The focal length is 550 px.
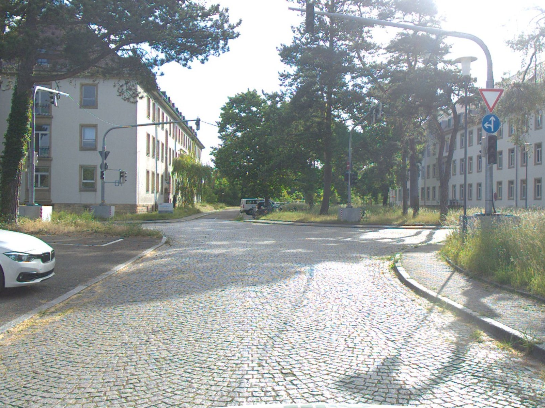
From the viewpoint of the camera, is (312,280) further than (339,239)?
No

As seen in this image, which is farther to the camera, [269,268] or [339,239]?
[339,239]

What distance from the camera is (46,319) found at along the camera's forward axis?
7.72 meters

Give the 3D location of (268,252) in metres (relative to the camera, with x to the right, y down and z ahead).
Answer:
(-0.13, 1.40, 16.70)

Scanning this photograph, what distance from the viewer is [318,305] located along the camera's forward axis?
8.31m

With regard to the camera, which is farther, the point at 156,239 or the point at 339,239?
the point at 339,239

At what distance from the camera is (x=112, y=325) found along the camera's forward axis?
6928 mm

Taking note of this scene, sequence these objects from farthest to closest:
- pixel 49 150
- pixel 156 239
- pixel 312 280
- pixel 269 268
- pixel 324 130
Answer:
pixel 49 150, pixel 324 130, pixel 156 239, pixel 269 268, pixel 312 280

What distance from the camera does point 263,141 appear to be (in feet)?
183

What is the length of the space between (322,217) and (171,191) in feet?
103

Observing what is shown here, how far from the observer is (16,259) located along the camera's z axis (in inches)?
344

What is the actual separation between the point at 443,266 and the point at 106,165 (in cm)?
3207

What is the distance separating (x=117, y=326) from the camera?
6.87 metres

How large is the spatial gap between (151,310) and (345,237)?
17.3m

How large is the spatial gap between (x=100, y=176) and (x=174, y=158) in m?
24.7

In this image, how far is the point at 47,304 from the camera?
873 centimetres

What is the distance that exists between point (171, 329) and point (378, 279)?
19.2 ft

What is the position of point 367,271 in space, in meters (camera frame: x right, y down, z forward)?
(2.21, 1.52, 12.82)

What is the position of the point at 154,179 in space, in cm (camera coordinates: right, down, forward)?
(-1237, -249, 5824)

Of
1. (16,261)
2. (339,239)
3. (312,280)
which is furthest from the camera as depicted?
(339,239)

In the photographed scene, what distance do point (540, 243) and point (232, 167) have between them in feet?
165

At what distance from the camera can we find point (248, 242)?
20218 millimetres

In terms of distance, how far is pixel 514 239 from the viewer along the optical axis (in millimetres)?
10488
